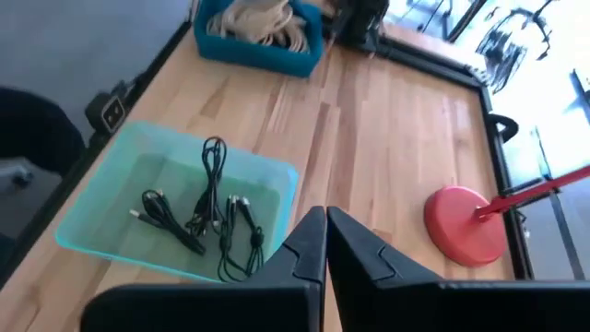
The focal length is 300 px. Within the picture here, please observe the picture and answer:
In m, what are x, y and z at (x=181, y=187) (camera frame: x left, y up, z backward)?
(0.181, -0.032, -0.452)

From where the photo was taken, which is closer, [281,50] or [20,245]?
[20,245]

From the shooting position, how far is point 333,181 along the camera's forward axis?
0.527 metres

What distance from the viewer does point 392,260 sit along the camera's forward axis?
0.067m

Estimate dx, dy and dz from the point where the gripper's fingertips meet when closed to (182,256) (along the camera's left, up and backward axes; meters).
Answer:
(0.170, -0.104, -0.293)

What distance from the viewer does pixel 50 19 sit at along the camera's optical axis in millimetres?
1565

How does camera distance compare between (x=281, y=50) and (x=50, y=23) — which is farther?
(x=50, y=23)

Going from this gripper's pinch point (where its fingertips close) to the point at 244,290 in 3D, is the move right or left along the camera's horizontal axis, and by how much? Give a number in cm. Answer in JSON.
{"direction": "left", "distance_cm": 1.7}

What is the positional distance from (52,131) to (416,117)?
984 millimetres

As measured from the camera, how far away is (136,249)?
1.290 feet

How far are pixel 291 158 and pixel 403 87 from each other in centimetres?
36.6

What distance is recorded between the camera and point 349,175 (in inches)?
21.36

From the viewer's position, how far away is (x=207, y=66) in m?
0.595

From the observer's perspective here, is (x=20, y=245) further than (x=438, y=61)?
No

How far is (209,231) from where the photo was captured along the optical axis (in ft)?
1.395

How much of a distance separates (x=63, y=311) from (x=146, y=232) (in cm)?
11.8

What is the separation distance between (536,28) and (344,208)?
11.942ft

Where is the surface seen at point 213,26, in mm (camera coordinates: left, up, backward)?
(186, 298, -632)

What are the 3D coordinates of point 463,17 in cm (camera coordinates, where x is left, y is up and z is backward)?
(-138.5, 127.3, -251.9)

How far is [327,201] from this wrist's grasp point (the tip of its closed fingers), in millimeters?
398

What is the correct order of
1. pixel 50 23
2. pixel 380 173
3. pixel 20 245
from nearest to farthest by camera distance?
pixel 20 245 → pixel 380 173 → pixel 50 23

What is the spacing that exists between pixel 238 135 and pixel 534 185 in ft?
1.551

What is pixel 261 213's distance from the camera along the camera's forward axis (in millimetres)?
463

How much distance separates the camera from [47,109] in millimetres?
824

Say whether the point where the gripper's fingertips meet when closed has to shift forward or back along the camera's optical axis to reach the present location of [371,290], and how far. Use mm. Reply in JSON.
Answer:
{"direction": "back", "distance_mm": 50}

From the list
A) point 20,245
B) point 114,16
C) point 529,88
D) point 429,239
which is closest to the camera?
point 20,245

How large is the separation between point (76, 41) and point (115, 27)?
8.56 inches
